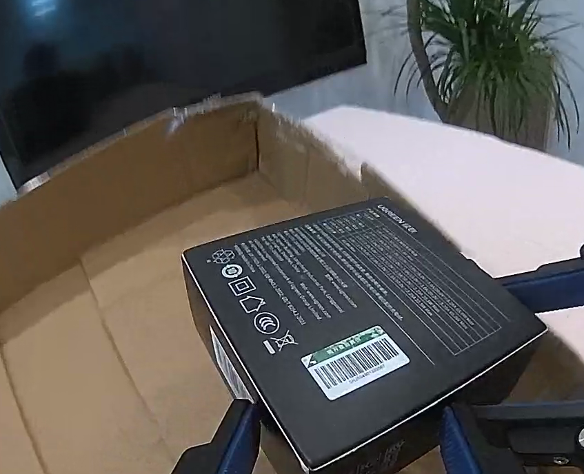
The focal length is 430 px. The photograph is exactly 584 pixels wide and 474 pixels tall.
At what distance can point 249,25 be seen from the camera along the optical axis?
3.601 feet

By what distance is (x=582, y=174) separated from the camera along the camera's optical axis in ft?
1.718

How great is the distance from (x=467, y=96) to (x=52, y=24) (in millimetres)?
1273

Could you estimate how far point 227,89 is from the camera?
1.139 metres

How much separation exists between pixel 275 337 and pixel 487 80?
1.347 metres

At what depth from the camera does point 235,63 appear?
112.4 centimetres

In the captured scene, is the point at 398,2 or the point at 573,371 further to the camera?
the point at 398,2

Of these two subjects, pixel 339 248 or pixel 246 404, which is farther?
pixel 339 248

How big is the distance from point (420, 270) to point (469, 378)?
4.4 cm

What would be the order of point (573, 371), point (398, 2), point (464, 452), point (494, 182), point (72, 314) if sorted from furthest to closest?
point (398, 2), point (494, 182), point (72, 314), point (573, 371), point (464, 452)

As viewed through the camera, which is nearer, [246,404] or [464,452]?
[464,452]

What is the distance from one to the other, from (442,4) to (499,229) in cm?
116.9

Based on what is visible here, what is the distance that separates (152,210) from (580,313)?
378 mm

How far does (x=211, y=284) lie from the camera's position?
14.0 cm

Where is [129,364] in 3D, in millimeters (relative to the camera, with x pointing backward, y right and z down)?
(-252, -106, 77)

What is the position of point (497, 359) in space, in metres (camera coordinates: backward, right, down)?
(-0.112, 0.060, 0.035)

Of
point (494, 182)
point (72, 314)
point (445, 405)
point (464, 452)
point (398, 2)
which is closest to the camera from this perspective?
point (464, 452)

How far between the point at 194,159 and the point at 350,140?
0.477m

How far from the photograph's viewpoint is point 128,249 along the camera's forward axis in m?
0.311

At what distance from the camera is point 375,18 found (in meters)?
1.455

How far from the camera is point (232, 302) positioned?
0.438 feet

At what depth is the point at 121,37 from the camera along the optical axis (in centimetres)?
90.7

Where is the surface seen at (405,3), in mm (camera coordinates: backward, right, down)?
(-1369, 380, -875)
